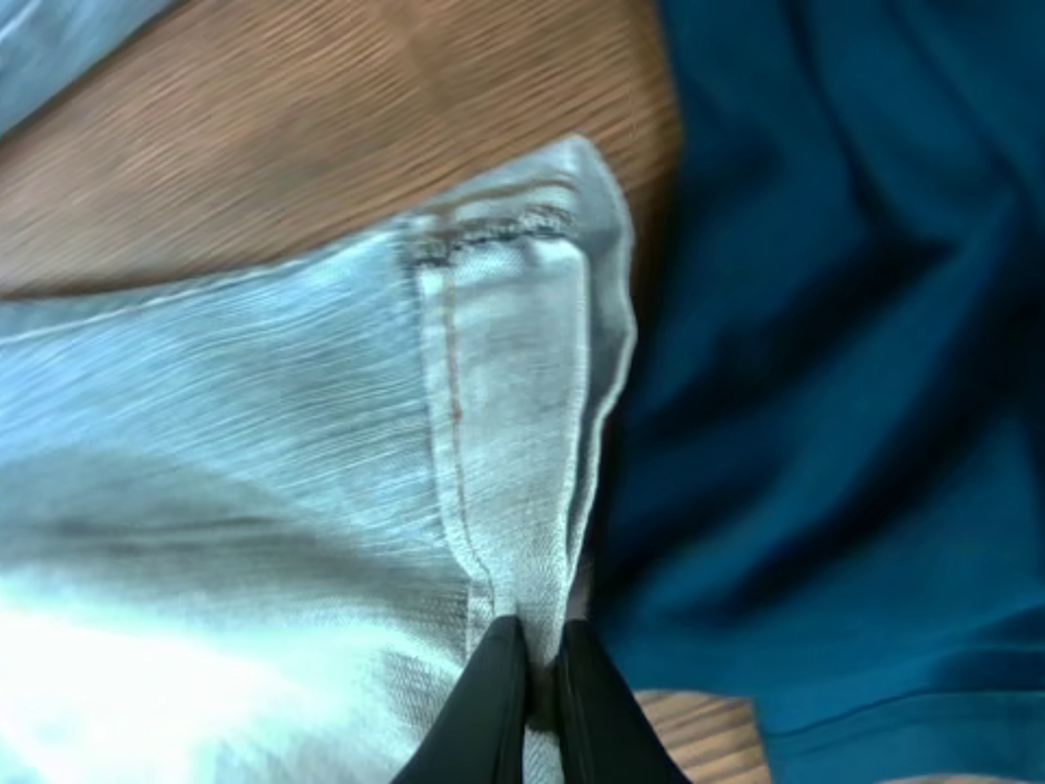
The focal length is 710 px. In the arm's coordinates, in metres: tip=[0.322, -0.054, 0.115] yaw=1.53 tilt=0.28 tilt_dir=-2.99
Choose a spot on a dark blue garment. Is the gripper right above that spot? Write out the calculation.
Dark blue garment: pixel (930, 552)
Spot straight below the gripper: (576, 445)
Error right in the picture: about 0.101 m
Error up in the picture: about -0.026 m
Picture right, in the arm's axes = (cos(yaw), sin(yaw)) = (cos(1.53), sin(1.53)) = (0.041, 0.999)
Picture up, in the arm's axes = (-sin(yaw), cos(yaw)) = (-0.999, 0.041)
Move = error right * picture right + error up * picture up = 0.101 * (0.041, 0.999) + (-0.026) * (-0.999, 0.041) = (0.030, 0.100) m
Target = tip + move = (0.322, -0.054) + (0.030, 0.100) = (0.352, 0.046) m
Distance to move = sqrt(0.030^2 + 0.100^2) = 0.104 m
Lined up (within 0.02 m)? 0.104 >= 0.02, so no
